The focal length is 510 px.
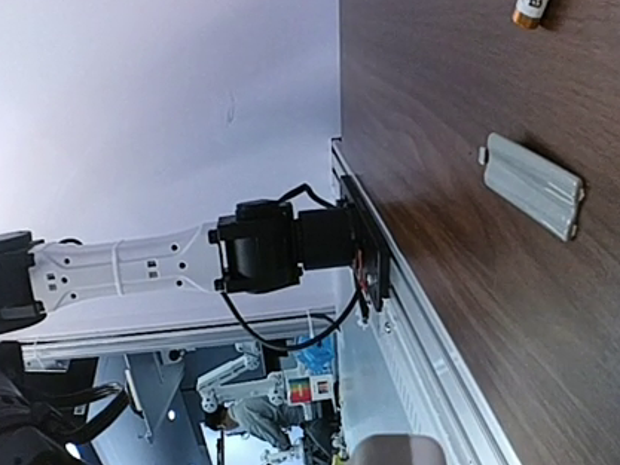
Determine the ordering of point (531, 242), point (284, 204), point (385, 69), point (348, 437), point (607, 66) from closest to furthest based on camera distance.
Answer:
point (607, 66), point (531, 242), point (385, 69), point (284, 204), point (348, 437)

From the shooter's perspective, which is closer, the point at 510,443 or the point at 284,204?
the point at 510,443

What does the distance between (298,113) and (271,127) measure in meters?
0.040

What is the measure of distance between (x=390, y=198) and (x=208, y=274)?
186mm

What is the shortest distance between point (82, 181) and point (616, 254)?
690 millimetres

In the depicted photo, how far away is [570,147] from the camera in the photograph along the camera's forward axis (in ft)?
0.502

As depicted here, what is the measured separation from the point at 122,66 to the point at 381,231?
16.34 inches

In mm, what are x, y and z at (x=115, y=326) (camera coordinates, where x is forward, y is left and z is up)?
(781, 323, -148)

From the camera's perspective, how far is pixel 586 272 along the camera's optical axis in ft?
0.489

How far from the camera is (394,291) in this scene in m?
0.420

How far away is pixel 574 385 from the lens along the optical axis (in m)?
0.158

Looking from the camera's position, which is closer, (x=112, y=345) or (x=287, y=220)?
(x=287, y=220)

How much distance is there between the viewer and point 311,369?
95.3cm

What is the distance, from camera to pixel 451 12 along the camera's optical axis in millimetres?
241

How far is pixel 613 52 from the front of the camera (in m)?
0.123

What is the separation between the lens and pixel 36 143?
642 millimetres

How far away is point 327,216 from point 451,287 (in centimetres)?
23.5

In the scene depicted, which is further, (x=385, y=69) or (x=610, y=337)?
(x=385, y=69)

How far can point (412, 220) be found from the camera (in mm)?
353

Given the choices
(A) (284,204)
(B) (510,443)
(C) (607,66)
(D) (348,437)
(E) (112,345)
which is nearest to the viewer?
(C) (607,66)

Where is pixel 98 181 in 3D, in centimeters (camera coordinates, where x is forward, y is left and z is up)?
(67.8, 30.2, 7.5)

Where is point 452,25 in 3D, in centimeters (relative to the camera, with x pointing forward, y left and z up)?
(24.1, -7.2, 10.9)

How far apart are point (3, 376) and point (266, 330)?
0.626 m
